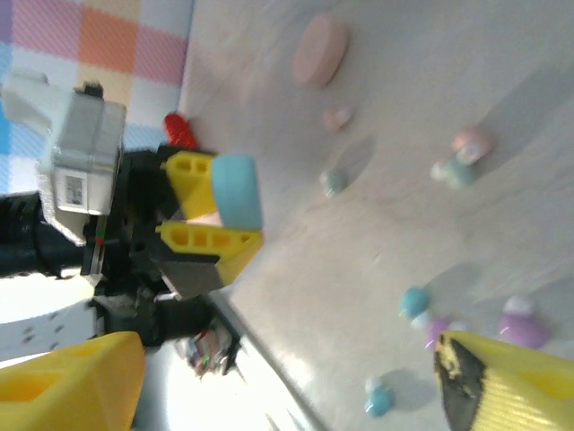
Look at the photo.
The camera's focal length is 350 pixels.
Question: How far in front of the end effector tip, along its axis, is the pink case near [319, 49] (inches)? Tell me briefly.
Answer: 10.3 in.

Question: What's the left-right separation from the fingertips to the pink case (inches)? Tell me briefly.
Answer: Something like 1.1 in to the right.

